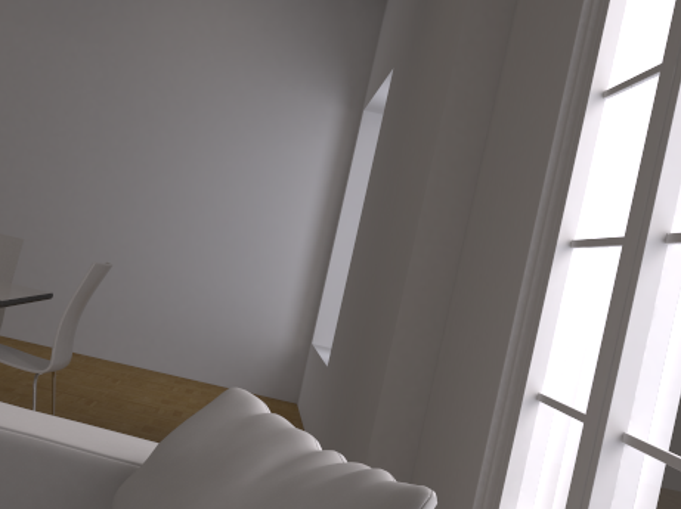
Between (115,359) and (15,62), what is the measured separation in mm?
2622

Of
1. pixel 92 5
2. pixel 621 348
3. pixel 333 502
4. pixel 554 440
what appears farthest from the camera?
pixel 92 5

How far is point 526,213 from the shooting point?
400cm

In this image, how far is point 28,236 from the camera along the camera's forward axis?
10706mm

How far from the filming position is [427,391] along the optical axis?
201 inches

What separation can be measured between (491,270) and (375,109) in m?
6.21

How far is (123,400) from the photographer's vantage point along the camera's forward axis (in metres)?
8.42

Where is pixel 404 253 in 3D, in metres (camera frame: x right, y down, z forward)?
(0.25, -0.01, 5.38)

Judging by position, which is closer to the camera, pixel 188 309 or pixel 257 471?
pixel 257 471

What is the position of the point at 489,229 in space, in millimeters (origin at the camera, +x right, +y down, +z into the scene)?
(507, -87, 4584)

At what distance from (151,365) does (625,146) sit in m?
7.94

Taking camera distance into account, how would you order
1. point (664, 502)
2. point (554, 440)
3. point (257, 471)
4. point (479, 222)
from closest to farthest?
1. point (257, 471)
2. point (664, 502)
3. point (554, 440)
4. point (479, 222)

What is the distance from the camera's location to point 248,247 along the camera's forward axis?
1083cm

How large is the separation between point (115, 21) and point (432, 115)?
5902 millimetres

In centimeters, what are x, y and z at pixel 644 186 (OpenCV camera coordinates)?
(63, -14, 282)

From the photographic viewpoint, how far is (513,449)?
353cm

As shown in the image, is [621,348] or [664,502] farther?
[621,348]

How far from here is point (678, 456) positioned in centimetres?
241

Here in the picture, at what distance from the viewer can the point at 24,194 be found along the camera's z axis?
35.1ft

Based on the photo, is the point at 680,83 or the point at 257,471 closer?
the point at 257,471

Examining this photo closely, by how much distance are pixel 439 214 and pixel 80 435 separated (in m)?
3.75

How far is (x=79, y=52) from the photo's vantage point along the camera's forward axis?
1074cm

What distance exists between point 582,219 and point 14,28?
321 inches
